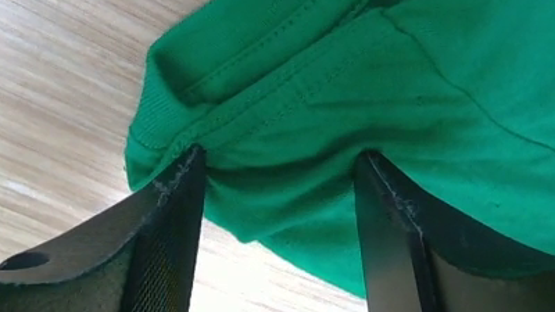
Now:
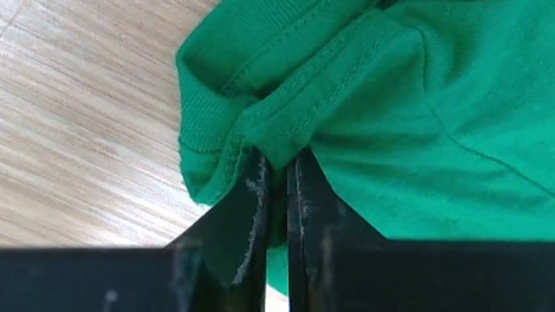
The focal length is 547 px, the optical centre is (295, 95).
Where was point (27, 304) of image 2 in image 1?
on the gripper
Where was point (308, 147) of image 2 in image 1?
moved
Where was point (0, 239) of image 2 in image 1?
[24, 168]
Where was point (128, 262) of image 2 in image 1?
on the gripper
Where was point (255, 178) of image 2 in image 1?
on the gripper
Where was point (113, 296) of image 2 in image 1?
on the gripper
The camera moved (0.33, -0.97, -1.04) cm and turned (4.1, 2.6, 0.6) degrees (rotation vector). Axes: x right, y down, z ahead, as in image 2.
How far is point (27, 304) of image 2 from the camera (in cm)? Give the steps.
In image 1: it moves with the camera, so can't triangulate
Depth ~ 3.2 cm
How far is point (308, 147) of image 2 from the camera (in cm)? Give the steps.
In image 1: it moved, so can't triangulate
Depth ~ 14.5 cm
